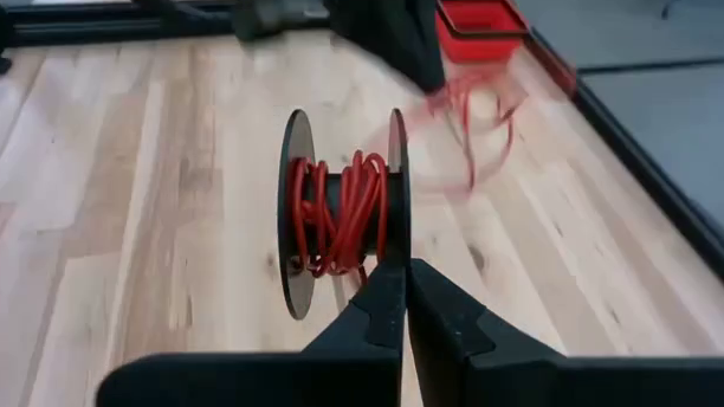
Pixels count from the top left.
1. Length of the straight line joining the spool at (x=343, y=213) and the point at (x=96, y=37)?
22.9 in
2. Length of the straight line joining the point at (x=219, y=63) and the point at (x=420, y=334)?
20.7 in
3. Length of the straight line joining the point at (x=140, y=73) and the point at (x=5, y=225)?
9.4 in
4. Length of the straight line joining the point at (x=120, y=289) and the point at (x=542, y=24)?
98.6 in
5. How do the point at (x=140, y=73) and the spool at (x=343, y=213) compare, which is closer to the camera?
the spool at (x=343, y=213)
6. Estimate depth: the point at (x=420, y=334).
3.2 in
